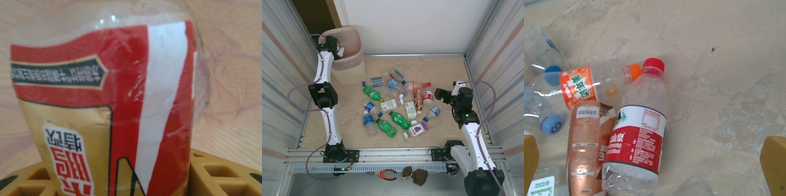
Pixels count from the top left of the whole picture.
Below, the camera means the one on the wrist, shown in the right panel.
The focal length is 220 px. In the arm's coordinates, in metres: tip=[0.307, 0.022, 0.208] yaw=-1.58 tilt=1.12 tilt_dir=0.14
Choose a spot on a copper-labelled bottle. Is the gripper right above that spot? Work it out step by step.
Copper-labelled bottle: pixel (583, 148)
Where the gripper would land: (692, 190)
Offset right in the picture ≈ -0.120 m
Offset up in the picture ≈ 0.045 m
Picture right, in the arm's axes = (cos(yaw), sin(yaw)) = (cos(-1.58), sin(-1.58)) = (-0.009, -1.000)
Picture up, in the arm's axes = (-sin(yaw), cos(yaw)) = (1.000, -0.009)
Move = offset right × picture right + offset up × picture up = -0.120 × (-0.009, -1.000) + 0.045 × (1.000, -0.009) = (0.046, 0.120) m
Target = tip + move = (0.307, 0.022) + (0.046, 0.120) = (0.353, 0.142) m
Distance to move = √(0.046² + 0.120²) = 0.129 m
Lined up (within 0.02 m)? 0.129 ≥ 0.02, so no
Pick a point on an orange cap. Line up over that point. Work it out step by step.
Orange cap: pixel (635, 72)
Where the gripper would land: (692, 190)
Offset right in the picture ≈ -0.070 m
Offset up in the picture ≈ 0.158 m
Picture right, in the arm's axes = (cos(yaw), sin(yaw)) = (cos(-1.58), sin(-1.58)) = (-0.009, -1.000)
Picture up, in the arm's axes = (-sin(yaw), cos(yaw)) = (1.000, -0.009)
Move = offset right × picture right + offset up × picture up = -0.070 × (-0.009, -1.000) + 0.158 × (1.000, -0.009) = (0.159, 0.069) m
Target = tip + move = (0.307, 0.022) + (0.159, 0.069) = (0.466, 0.091) m
Distance to move = √(0.159² + 0.069²) = 0.173 m
Lined up to begin with (within 0.02 m)? 0.173 ≥ 0.02, so no
